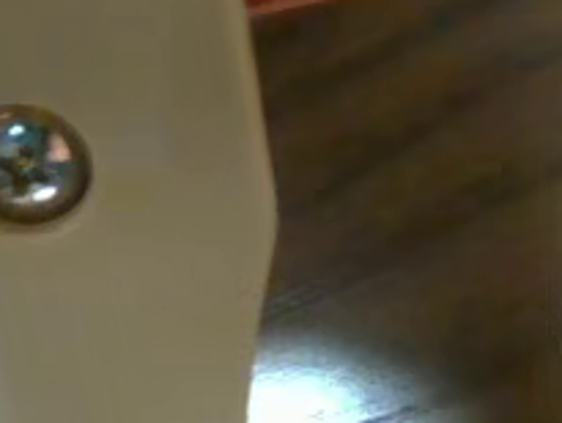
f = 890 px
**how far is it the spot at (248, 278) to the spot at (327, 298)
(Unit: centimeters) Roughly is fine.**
My estimate is 2 centimeters.

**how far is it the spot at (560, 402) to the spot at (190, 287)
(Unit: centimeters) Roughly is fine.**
My estimate is 5 centimeters.

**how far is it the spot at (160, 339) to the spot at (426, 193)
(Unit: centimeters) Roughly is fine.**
My estimate is 3 centimeters.

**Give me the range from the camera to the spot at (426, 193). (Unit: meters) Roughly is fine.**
It's about 0.08 meters away.

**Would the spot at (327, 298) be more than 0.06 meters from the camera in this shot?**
yes

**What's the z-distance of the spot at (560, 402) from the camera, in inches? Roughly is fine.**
I'd say 4 inches.

